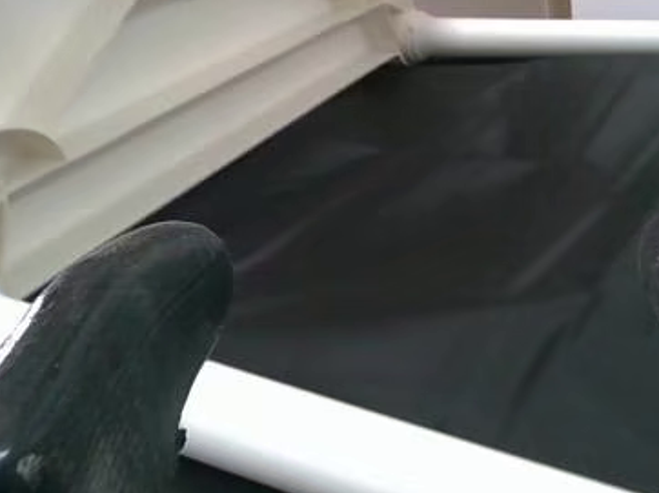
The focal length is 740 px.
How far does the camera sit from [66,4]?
387mm

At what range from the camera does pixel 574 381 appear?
30.5 centimetres

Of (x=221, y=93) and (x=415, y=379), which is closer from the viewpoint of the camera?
(x=415, y=379)

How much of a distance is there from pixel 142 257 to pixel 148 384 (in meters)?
0.014

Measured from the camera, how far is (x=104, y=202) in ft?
1.416

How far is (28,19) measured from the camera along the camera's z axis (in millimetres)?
369

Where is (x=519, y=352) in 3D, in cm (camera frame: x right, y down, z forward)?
(8.3, 4.6, 32.8)

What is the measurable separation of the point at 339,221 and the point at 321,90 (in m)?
0.148

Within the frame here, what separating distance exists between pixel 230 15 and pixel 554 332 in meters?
0.293

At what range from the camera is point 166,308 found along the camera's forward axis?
0.272 feet

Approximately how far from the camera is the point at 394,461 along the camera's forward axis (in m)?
0.252

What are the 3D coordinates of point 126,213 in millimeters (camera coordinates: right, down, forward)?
(-119, -20, 446)

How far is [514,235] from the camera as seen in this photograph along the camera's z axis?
42.4 cm

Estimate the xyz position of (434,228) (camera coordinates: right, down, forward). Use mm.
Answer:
(63, -12, 449)

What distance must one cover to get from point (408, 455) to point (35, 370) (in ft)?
0.660

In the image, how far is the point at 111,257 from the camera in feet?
0.278

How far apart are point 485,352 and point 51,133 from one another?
9.67 inches

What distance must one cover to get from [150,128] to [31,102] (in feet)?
0.266

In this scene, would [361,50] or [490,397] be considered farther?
[361,50]

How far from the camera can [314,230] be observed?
48.1 centimetres

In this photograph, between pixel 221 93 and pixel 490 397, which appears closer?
pixel 490 397
